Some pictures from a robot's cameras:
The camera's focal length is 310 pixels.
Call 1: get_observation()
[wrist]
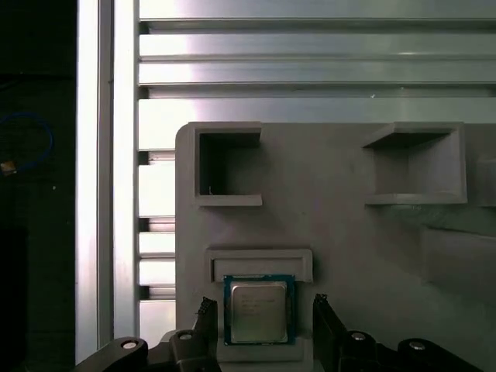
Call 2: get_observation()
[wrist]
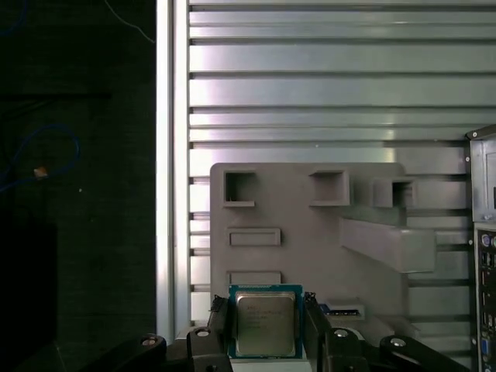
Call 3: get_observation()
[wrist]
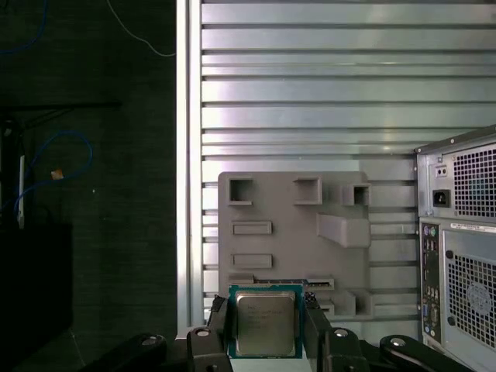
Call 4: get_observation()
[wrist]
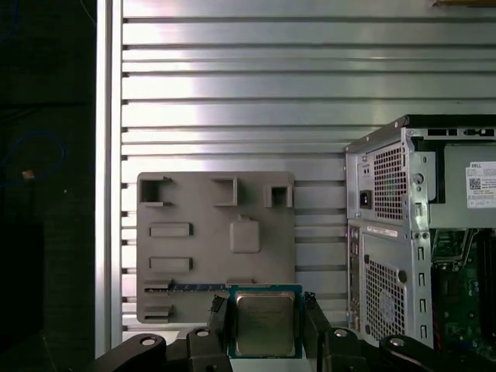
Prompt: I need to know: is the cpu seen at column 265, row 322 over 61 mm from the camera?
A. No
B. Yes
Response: B

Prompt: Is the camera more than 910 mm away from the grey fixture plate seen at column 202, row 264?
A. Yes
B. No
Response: B

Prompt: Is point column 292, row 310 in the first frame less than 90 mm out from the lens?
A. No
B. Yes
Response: A

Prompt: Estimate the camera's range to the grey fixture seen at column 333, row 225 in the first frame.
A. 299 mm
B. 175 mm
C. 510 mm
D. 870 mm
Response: B

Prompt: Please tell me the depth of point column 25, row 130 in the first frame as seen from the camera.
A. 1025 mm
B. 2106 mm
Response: A

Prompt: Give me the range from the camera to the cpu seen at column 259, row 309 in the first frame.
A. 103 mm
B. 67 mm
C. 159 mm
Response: C

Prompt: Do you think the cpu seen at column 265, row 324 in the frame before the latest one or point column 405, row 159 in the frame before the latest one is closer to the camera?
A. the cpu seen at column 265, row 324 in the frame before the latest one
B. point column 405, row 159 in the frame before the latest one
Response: A

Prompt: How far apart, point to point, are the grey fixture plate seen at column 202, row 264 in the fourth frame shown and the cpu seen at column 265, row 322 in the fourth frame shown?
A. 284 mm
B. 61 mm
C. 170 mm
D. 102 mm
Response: A

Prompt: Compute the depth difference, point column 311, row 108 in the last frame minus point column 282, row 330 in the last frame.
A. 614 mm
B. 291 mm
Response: B

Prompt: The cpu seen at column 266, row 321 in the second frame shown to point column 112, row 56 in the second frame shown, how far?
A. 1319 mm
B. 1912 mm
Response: A

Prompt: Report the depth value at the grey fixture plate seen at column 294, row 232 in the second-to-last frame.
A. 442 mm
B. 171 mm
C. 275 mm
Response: A

